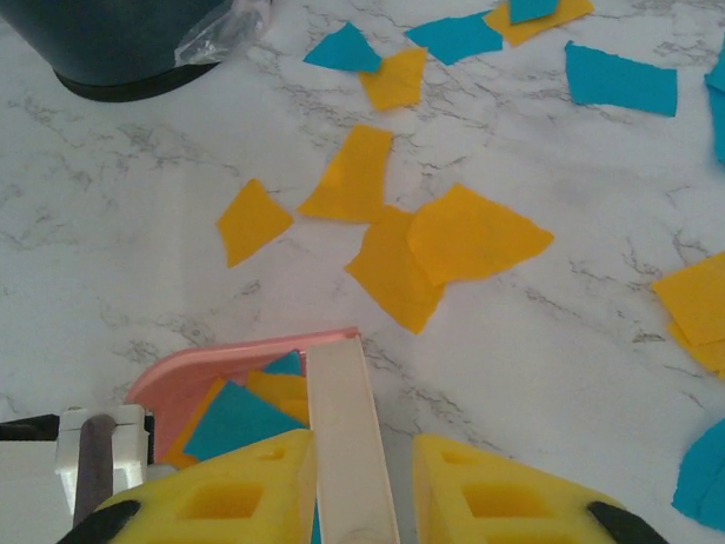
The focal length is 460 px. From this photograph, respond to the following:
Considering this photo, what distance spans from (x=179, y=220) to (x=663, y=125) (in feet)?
1.05

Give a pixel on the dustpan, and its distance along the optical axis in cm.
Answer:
[187,385], 25.9 cm

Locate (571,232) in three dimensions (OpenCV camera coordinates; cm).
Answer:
(11.9, -2.2, 26.3)

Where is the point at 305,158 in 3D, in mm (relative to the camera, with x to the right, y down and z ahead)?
(-40, -80, 325)

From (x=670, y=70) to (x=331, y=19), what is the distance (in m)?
0.25

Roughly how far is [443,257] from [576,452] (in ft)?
0.40

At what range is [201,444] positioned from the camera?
247 millimetres

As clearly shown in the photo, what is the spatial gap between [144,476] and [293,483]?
3.76 inches

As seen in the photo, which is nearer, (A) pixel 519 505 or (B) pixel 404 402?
(A) pixel 519 505

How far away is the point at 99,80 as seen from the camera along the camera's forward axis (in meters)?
0.38

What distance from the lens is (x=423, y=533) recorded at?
8.0 cm

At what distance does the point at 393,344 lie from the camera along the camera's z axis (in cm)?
26.1

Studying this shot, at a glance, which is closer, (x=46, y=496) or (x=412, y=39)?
(x=46, y=496)

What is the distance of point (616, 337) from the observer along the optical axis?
23.6 cm

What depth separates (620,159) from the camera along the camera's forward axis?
273mm

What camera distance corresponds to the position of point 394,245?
0.930 ft

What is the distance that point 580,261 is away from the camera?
0.838 ft

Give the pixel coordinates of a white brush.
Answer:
[350,424]

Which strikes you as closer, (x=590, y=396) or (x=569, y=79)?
(x=590, y=396)
